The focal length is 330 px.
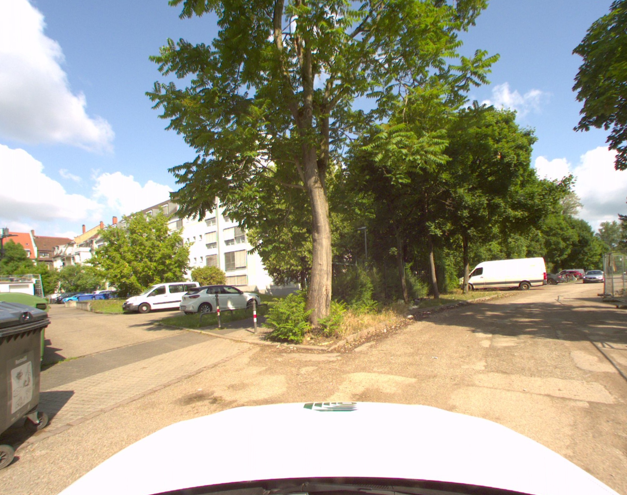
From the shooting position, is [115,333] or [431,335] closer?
[431,335]

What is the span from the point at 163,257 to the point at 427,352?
89.1 ft

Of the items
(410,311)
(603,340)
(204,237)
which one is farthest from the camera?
(204,237)

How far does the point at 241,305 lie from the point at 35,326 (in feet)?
45.1

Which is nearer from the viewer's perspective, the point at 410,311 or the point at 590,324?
the point at 590,324

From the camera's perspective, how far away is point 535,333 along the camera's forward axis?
7.54m

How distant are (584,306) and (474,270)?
55.1 ft

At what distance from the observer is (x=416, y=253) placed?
29289 millimetres

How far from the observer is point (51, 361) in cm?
351

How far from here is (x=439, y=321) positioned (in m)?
9.99

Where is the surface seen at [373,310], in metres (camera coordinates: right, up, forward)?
(2.04, -2.12, 10.95)

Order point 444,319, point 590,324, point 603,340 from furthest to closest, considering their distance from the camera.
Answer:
point 444,319 → point 590,324 → point 603,340

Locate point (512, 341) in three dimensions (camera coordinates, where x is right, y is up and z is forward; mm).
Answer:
(4263, -1978, 6689)

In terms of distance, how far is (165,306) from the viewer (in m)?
22.0

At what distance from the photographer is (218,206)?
10289mm

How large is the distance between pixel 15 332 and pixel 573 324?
11.1 m

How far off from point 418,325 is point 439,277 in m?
16.4

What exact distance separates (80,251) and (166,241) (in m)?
57.7

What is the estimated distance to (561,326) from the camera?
8182 millimetres

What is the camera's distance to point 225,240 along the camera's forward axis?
43568 mm

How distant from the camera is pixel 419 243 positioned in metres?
20.4

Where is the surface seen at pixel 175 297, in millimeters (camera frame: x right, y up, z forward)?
(-9404, -3423, 22440)

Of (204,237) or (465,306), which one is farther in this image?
(204,237)
